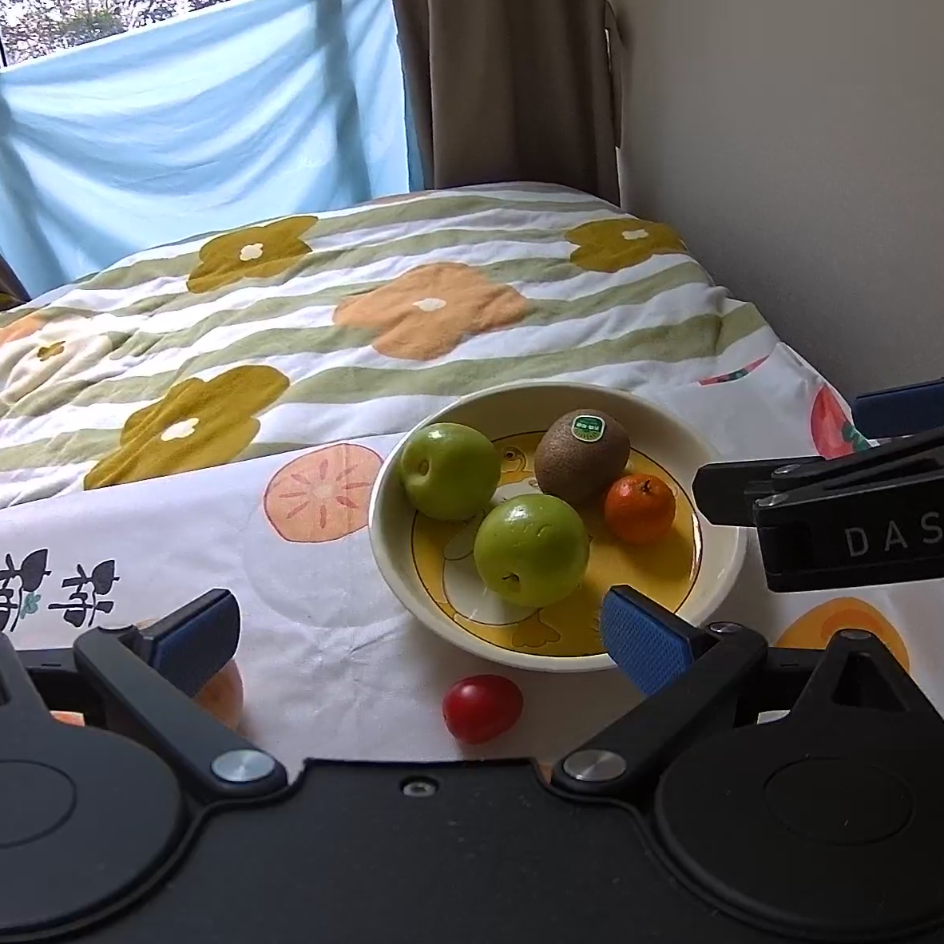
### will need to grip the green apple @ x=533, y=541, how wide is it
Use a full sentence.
Width-wise, the green apple @ x=533, y=541 comes in at 2.1 inches.

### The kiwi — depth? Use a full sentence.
The kiwi is at a depth of 12.4 inches.

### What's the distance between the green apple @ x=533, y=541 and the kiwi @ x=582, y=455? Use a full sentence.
Measured in 3D, the distance from the green apple @ x=533, y=541 to the kiwi @ x=582, y=455 is 3.0 inches.

